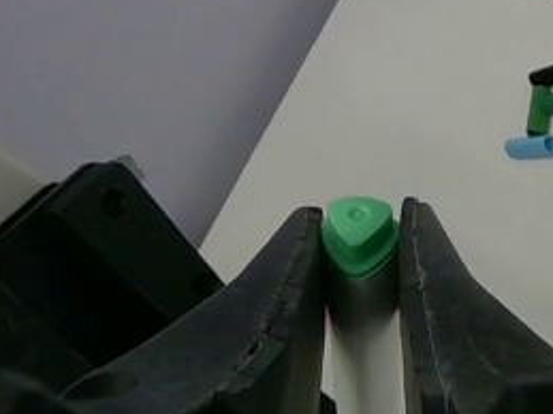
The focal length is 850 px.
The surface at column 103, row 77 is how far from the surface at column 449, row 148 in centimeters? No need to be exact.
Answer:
30
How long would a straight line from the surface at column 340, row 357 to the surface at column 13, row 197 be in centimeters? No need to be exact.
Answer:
12
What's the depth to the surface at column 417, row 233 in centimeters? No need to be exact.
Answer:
12
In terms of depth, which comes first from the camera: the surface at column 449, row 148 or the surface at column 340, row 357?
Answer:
surface at column 340, row 357
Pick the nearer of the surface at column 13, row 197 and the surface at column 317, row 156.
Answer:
surface at column 13, row 197
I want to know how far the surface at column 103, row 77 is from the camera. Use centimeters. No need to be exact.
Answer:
70
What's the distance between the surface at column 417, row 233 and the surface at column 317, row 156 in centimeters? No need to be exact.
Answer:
54
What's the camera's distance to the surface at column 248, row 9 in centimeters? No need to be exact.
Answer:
72
